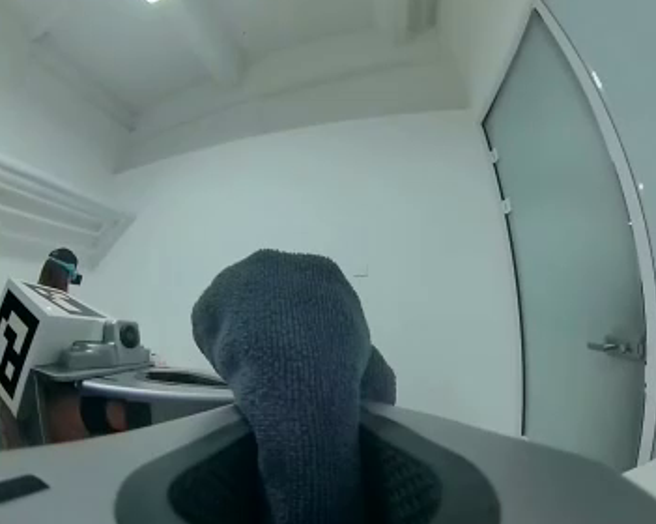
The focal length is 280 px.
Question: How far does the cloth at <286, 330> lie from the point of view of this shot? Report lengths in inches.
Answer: Close to 3.3 in.

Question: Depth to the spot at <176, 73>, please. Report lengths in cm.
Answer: The camera is 206.7 cm from the spot at <176, 73>.

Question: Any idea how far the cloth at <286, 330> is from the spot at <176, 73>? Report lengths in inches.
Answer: roughly 116.5 in

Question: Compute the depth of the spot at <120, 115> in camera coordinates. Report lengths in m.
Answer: Roughly 2.218 m from the viewpoint.

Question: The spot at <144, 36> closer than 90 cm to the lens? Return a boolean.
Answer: false

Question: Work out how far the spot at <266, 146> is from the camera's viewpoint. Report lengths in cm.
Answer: Close to 194.5 cm.

